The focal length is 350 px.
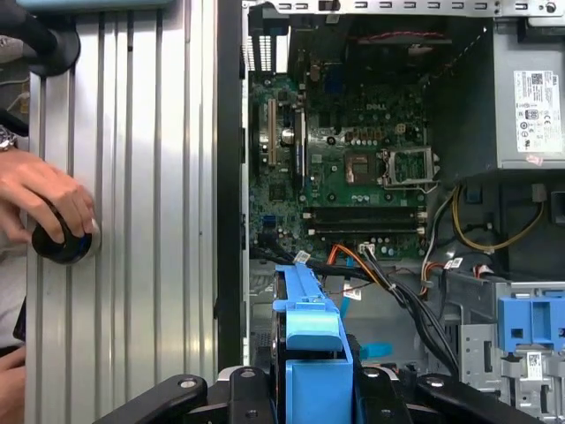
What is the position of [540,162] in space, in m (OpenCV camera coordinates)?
(0.243, -0.050, 0.324)

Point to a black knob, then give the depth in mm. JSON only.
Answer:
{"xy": [64, 246], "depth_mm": 421}

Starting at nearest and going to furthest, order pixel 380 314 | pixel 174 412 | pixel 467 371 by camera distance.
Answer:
pixel 174 412, pixel 467 371, pixel 380 314

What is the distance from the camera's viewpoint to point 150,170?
0.479 metres

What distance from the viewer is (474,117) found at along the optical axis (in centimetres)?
36.2

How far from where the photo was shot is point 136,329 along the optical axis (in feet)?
1.535

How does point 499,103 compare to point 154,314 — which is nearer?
point 499,103

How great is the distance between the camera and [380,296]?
45.8cm

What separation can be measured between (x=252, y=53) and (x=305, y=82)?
8.5 centimetres

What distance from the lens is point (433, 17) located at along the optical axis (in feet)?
1.037

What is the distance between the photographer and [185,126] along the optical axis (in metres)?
0.484

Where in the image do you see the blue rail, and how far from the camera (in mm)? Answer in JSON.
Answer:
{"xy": [312, 353], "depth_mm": 114}

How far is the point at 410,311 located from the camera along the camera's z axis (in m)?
0.393

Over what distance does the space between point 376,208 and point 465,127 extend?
14.0 cm

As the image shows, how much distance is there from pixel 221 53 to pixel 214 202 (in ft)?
0.725

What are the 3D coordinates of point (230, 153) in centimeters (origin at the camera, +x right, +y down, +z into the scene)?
(-4.3, -5.4, 30.4)

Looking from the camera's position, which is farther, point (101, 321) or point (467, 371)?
point (101, 321)

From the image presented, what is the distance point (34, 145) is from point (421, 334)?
0.546m

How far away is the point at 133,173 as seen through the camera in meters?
0.479
